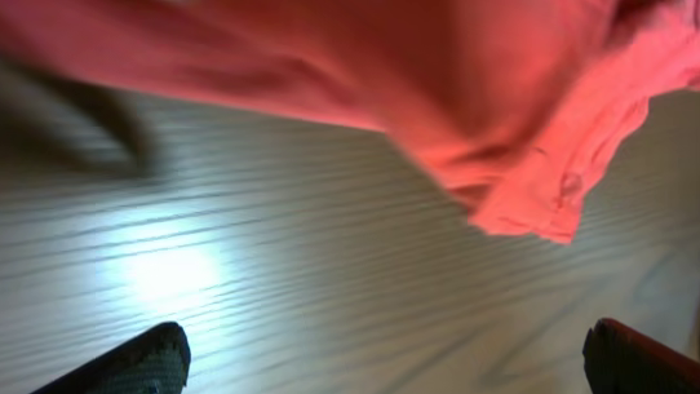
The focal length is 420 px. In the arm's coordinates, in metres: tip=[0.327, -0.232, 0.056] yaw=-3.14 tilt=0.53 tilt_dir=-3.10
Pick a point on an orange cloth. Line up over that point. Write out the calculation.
Orange cloth: at (380, 70)
Where the gripper would land: (291, 221)
Error right in the picture ≈ 0.029 m
Error up in the picture ≈ 0.051 m
Picture right, in the arm's axes = (cos(yaw), sin(yaw)) = (cos(-3.14), sin(-3.14)) = (-1.000, -0.002)
Picture up, in the arm's axes = (-sin(yaw), cos(yaw)) = (0.002, -1.000)
Move = error right * picture right + error up * picture up = 0.029 * (-1.000, -0.002) + 0.051 * (0.002, -1.000) = (-0.029, -0.051) m
Goal = tip + move = (0.327, -0.232) + (-0.029, -0.051) = (0.298, -0.283) m
Distance to move = sqrt((-0.029)^2 + (-0.051)^2) = 0.059 m
Lined up before the move (within 0.02 m)? 0.059 >= 0.02, so no
